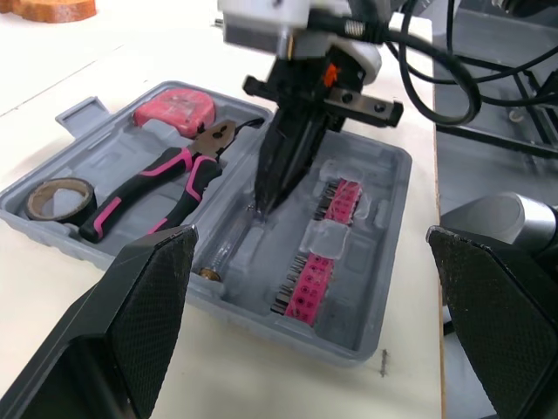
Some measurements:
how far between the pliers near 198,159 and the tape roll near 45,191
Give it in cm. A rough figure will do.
11
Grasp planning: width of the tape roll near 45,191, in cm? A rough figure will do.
4
